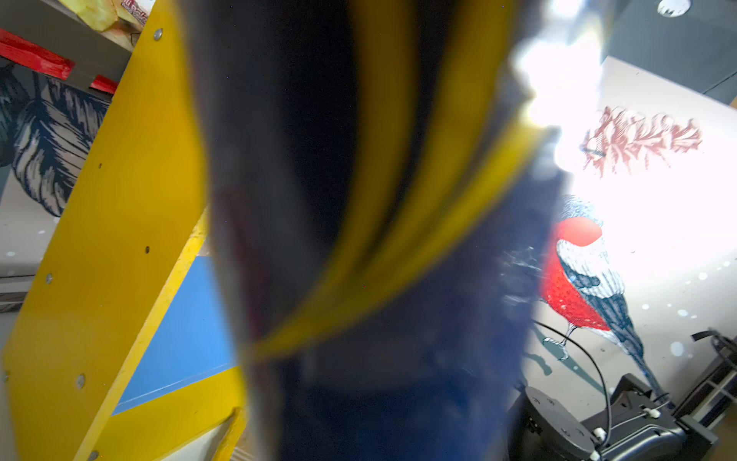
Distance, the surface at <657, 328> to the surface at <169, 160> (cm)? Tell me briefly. They're about 88.4 centimetres apart.
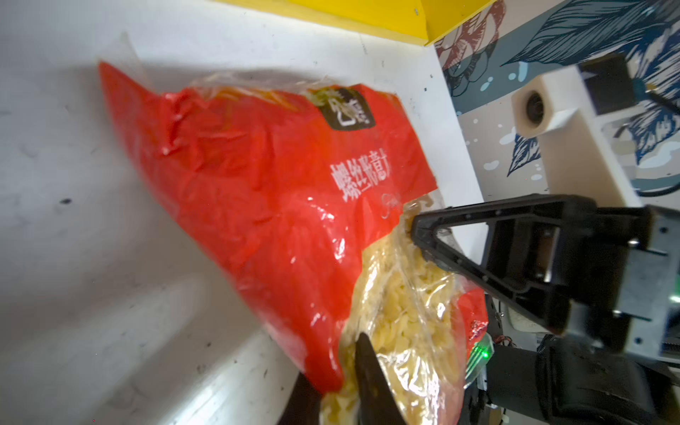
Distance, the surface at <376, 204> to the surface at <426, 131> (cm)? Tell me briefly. They're about 24.0 centimetres apart.
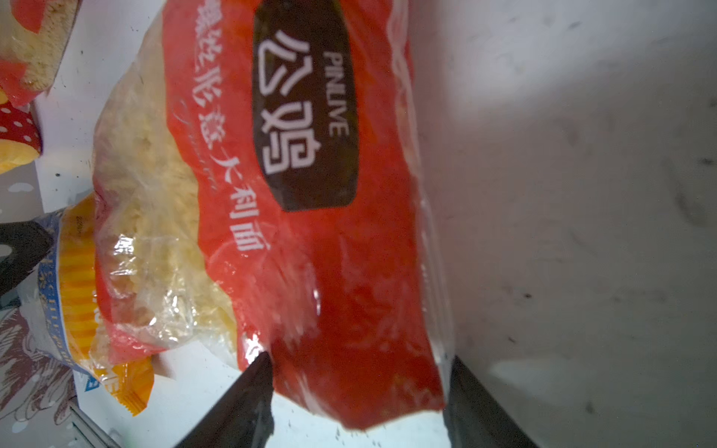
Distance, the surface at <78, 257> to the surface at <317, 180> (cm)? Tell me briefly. They're about 26.5 centimetres apart.
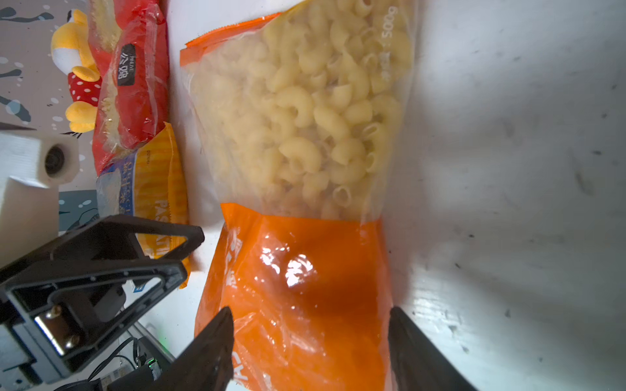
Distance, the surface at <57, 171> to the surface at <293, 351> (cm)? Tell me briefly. They're about 19.6 centimetres apart.
